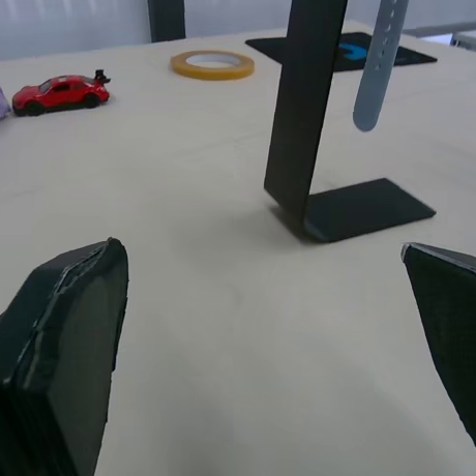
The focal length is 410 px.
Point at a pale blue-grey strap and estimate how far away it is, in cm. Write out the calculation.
Position in the image: (380, 62)
Edge pixels: (369, 50), (394, 57)
Size in pixels = √((394 − 369)² + (57 − 50)²) = 26 px
Real size ≈ 1.4 cm
Distance from the camera = focal length × real size ÷ size in pixels = 410 × 1.4 ÷ 26 = 22.1 cm
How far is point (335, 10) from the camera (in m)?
0.20
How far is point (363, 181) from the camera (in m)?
0.34
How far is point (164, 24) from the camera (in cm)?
81.3
